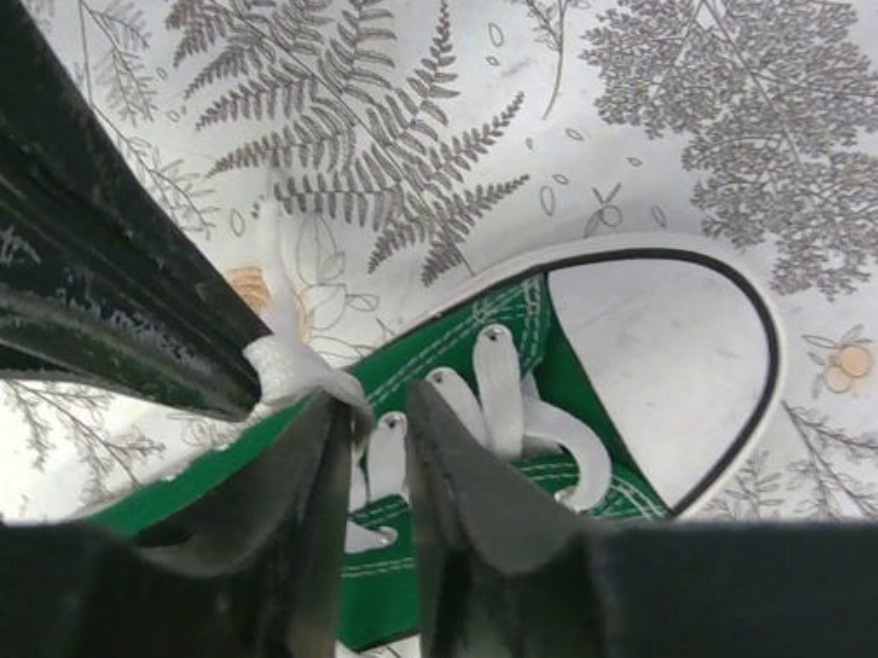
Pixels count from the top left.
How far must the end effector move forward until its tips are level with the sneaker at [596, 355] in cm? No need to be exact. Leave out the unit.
3
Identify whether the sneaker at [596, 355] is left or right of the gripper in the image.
right
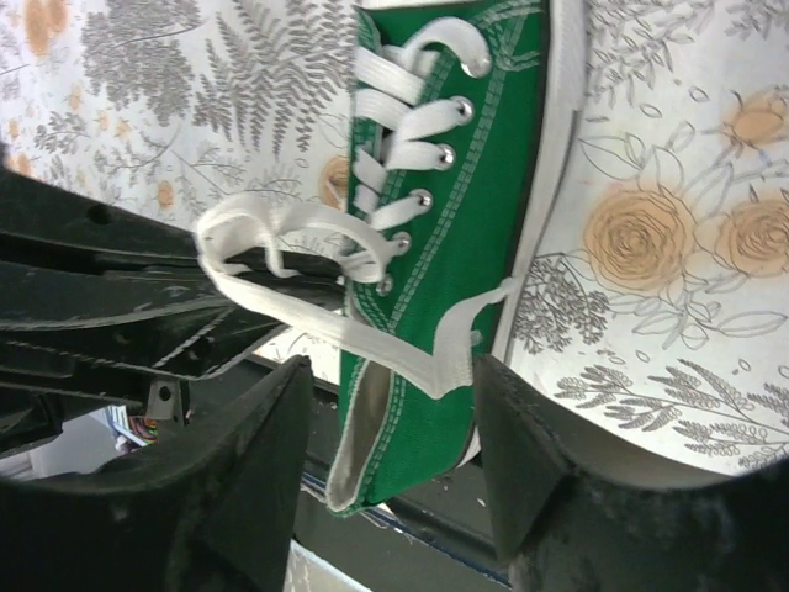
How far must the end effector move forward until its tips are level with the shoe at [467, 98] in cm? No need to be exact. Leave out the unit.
10
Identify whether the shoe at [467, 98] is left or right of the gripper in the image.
right
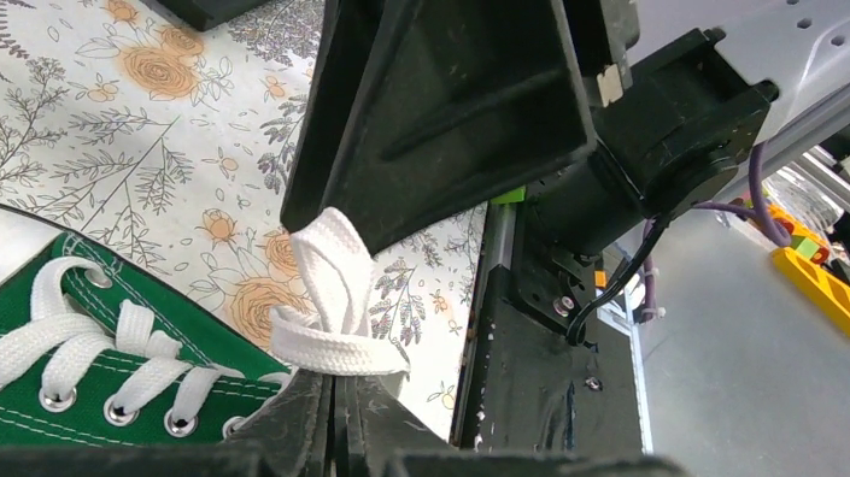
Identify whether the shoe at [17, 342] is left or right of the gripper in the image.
left
